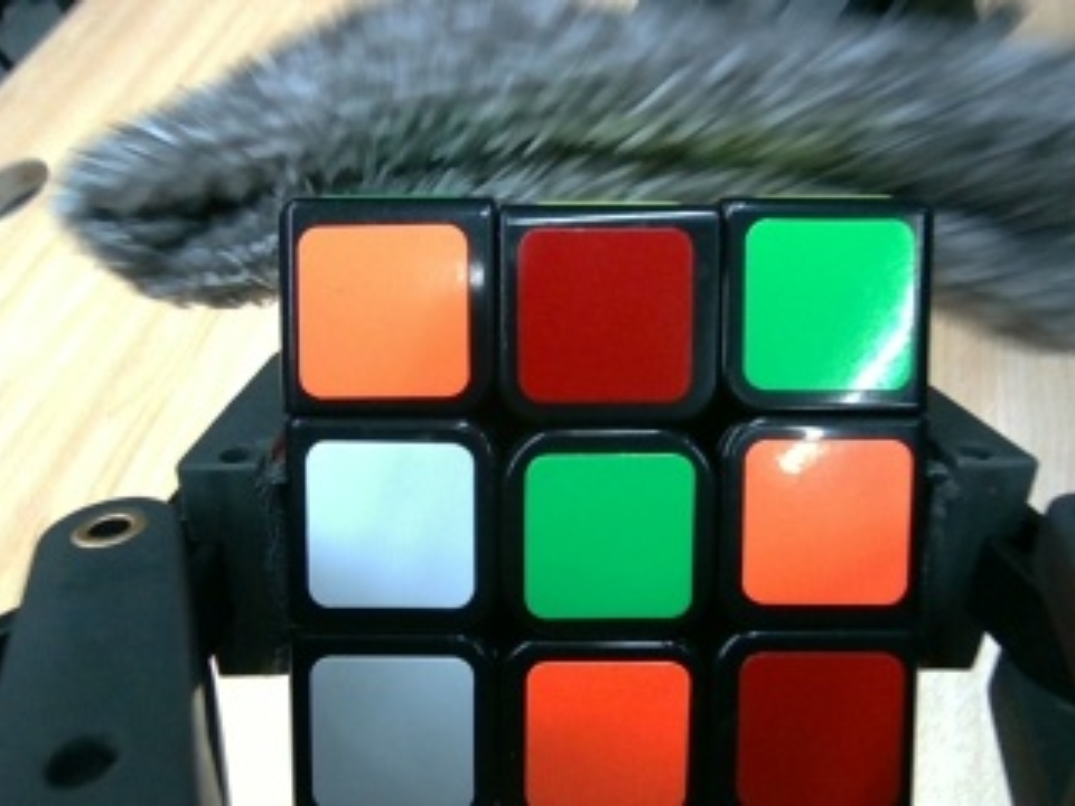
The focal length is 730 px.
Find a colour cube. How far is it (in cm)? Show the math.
Location: (606, 384)
Edges: (290, 502), (922, 502)
Apparent size = 922 - 290 = 632 px
Actual size ≈ 6.4 cm
Depth = focal length × actual size / apparent size = 730 × 6.4 / 632 = 7.4 cm
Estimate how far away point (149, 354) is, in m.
0.30
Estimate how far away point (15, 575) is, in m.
0.25
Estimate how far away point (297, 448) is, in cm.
7.3
